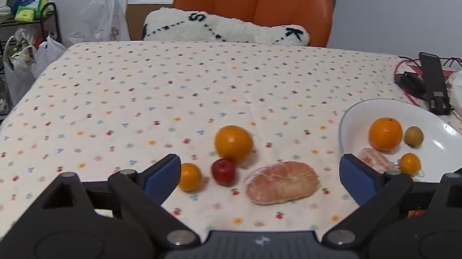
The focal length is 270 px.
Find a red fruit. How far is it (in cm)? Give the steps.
Pixel: (224, 167)
Edge pixels: (223, 158), (223, 185)
Size in the image = 185 - 158 = 27 px
Real size ≈ 2.4 cm
Distance from the camera = focal length * real size / size in the image = 270 * 2.4 / 27 = 24.0 cm
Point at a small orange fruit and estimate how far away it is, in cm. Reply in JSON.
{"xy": [385, 133], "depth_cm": 28.7}
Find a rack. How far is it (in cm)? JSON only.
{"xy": [44, 19], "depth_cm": 119.7}
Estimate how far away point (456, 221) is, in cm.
5.5
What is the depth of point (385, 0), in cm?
127.5
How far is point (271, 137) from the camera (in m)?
0.30
